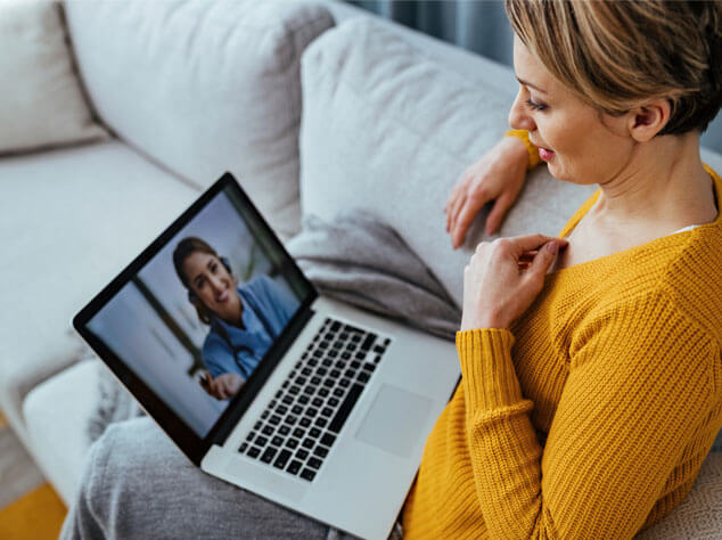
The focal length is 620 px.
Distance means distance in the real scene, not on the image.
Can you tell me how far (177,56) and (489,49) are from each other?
77 centimetres

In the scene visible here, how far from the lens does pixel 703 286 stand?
617 millimetres

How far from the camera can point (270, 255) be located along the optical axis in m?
1.08

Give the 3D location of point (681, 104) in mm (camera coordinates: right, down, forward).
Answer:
(300, -155, 575)

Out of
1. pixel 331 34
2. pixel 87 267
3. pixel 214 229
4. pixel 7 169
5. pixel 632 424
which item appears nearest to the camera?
pixel 632 424

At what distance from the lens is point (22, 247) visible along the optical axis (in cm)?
157

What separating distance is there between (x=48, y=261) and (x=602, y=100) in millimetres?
1394

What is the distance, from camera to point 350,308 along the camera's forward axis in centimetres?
116

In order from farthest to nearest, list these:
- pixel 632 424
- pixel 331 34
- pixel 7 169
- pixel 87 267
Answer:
pixel 7 169 > pixel 87 267 > pixel 331 34 > pixel 632 424

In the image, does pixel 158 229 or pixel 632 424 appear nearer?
pixel 632 424

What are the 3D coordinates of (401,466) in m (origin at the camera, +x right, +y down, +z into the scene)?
(0.06, 0.29, 0.92)

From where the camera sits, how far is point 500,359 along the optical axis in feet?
2.42

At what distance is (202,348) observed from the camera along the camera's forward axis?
0.95 metres

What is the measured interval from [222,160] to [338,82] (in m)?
0.46

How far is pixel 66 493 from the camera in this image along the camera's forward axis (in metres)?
1.29

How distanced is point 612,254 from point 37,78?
66.5 inches

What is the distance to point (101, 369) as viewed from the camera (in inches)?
49.5

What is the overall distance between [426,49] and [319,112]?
1.05 feet

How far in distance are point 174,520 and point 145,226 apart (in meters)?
0.92

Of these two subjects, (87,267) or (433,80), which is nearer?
(433,80)

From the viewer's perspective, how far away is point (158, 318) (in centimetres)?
90

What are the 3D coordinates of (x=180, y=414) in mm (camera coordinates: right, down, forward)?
(-266, 212, 907)

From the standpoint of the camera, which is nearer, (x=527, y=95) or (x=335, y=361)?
(x=527, y=95)
